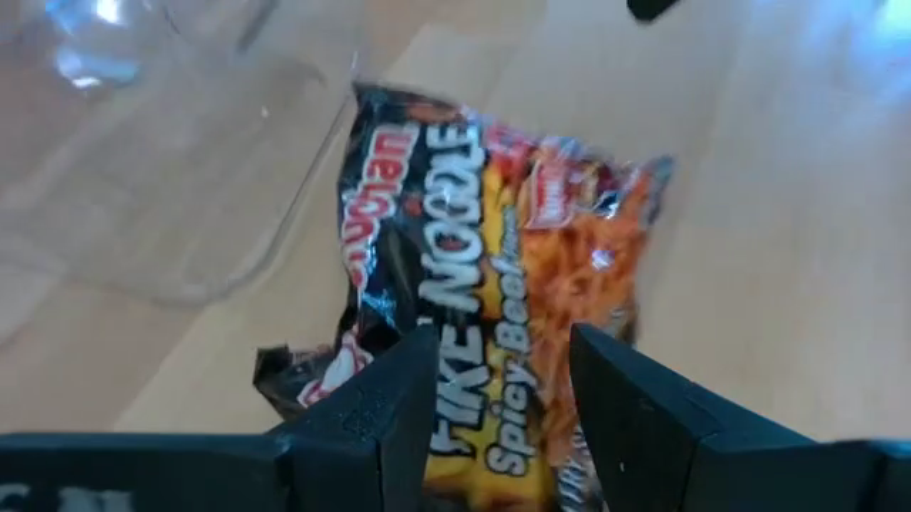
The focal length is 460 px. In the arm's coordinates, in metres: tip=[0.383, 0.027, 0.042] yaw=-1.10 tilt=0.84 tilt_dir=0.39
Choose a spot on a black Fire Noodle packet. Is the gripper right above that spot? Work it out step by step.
Black Fire Noodle packet: at (484, 285)
Spot straight below the gripper: (496, 352)
Gap right in the image ≈ -0.003 m
Gap up in the image ≈ 0.017 m
Image right, in the arm's axes = (cos(yaw), sin(yaw)) = (cos(-1.10), sin(-1.10)) = (0.454, -0.891)
Image up, in the arm's axes = (-sin(yaw), cos(yaw)) = (0.891, 0.454)
Move = gap right × image right + gap up × image up = -0.003 × (0.454, -0.891) + 0.017 × (0.891, 0.454) = (0.014, 0.010) m
New position = tip + move = (0.383, 0.027) + (0.014, 0.010) = (0.397, 0.037) m
Length of the move = √(0.014² + 0.010²) = 0.017 m
Lined up (within 0.02 m)? 0.017 < 0.02, so yes
